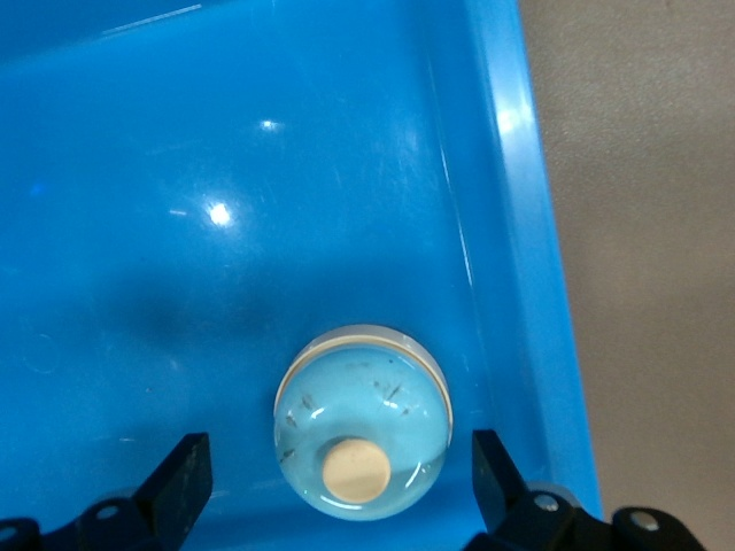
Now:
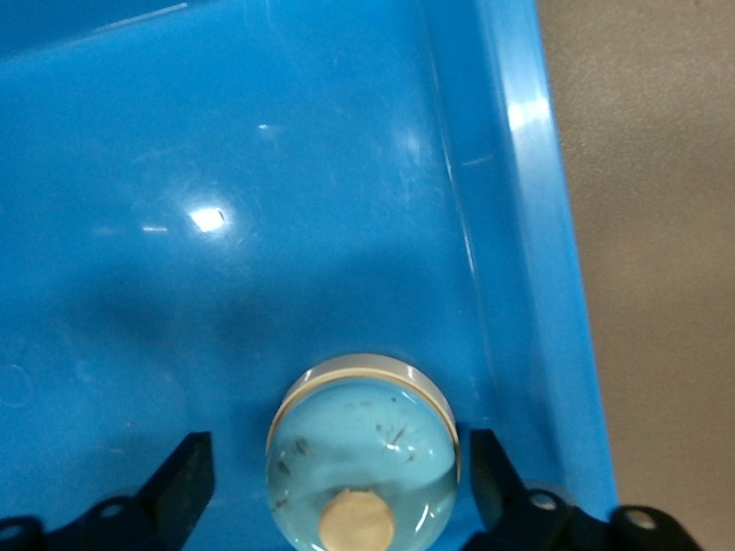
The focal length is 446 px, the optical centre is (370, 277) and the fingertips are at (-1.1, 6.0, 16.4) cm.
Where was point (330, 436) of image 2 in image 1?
[333, 392]
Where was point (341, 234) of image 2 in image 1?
[344, 218]
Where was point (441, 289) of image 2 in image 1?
[437, 269]
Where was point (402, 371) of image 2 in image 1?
[399, 339]
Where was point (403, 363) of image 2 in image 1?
[401, 333]
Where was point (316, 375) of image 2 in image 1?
[320, 343]
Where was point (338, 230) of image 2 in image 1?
[341, 214]
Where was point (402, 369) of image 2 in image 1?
[399, 337]
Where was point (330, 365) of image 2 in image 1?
[332, 334]
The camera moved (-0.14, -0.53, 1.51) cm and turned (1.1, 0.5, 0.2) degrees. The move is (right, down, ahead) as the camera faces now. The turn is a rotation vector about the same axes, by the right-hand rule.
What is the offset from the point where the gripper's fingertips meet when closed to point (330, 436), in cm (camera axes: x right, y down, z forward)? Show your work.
Same point in image 1: (333, 392)
Lens distortion: small
With the camera's turn undone = (333, 392) rotated by (-1.1, -0.5, -0.2) degrees = (329, 401)
Parallax in y = 401 - 436 = -35 px
Pixels from centre = 401 - 277 = 124 px
Depth = (focal length * move down - pixels from centre * move ahead) / parallax = (446 * (-0.53) - 124 * 1.51) / (-35) = (-236.38 - 187.24) / (-35) = -423.62 / (-35) = 12.1 cm
Right of the camera = (x - centre x) * depth / focal length = (330 - 370) * 12.1 / 446 = -1.1 cm
Down from the camera = (y - centre y) * depth / focal length = (436 - 277) * 12.1 / 446 = 4.3 cm
Offset = (right, down, depth) - fingertips = (-1.1, 4.3, 12.1) - (-1.1, 6.0, 16.4) = (0.0, -1.7, -4.3) cm
Between the fingers? no
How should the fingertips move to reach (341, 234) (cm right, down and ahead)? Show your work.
Same point in image 1: (344, 218)
Lens distortion: small
With the camera's turn undone = (344, 218) rotated by (-1.1, -0.5, -0.2) degrees = (340, 227)
Parallax in y = 227 - 234 = -7 px, too small to triangulate
Depth: about 14.8 cm
Right of the camera = (x - centre x) * depth / focal length = (341 - 370) * 14.8 / 446 = -1.0 cm
Down from the camera = (y - centre y) * depth / focal length = (234 - 277) * 14.8 / 446 = -1.4 cm
Offset = (right, down, depth) - fingertips = (-1.0, -1.4, 14.8) - (-1.1, 6.0, 16.4) = (0.1, -7.4, -1.6) cm
Between the fingers? no
